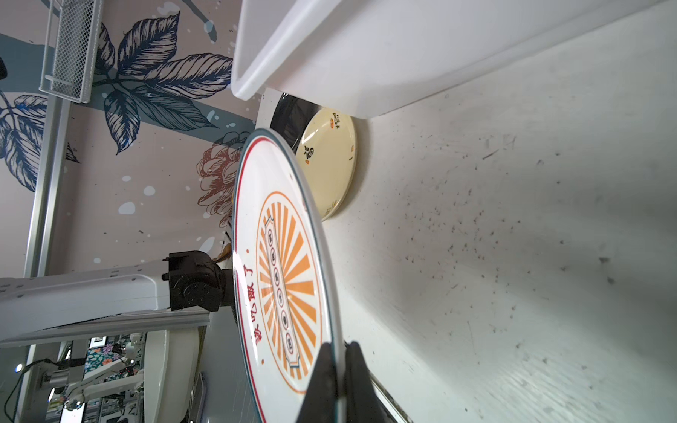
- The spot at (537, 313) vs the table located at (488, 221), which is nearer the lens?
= spot at (537, 313)
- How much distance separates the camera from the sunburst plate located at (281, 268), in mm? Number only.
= 155
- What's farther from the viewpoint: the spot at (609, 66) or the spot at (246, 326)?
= spot at (246, 326)
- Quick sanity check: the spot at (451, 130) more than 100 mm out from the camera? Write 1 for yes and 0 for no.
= 1
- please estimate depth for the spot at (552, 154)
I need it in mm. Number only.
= 154
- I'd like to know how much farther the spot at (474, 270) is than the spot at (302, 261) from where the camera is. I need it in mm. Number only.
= 53
